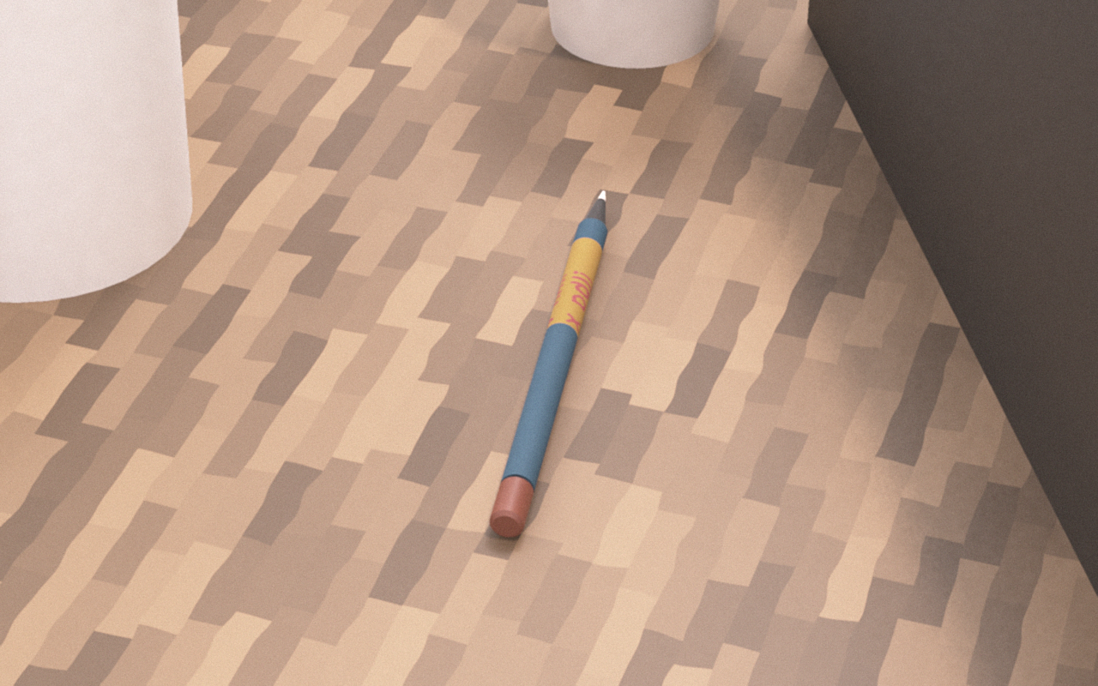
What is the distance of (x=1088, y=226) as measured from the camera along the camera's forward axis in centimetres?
64.1

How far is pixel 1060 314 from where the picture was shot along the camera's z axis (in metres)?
0.665

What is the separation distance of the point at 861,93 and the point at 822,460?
0.157 metres

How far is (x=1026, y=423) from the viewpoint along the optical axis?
2.292 feet

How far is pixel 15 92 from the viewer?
2.334 ft

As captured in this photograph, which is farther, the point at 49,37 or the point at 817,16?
the point at 817,16

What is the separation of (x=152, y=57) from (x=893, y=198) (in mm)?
209

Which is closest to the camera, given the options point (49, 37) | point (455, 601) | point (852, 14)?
point (455, 601)

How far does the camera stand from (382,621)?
2.133 feet

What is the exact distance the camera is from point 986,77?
2.305 feet

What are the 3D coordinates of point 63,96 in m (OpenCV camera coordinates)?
(-0.122, -0.062, 0.716)

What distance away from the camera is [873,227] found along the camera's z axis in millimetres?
782

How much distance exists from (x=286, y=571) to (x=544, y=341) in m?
0.102

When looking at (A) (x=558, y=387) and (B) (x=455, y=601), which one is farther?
(A) (x=558, y=387)

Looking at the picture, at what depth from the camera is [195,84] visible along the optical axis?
0.838 meters

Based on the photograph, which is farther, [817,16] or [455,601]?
[817,16]

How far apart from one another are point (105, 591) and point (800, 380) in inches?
7.31

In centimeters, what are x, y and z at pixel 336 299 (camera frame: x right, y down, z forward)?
(-5.6, -1.1, 75.2)

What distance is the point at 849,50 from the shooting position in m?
0.826

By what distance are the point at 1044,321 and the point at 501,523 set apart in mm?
138

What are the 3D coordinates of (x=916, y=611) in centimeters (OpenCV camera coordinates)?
(8.4, 6.2, 65.5)

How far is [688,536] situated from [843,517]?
3.8cm

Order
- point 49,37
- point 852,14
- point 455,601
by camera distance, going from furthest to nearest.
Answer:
point 852,14
point 49,37
point 455,601
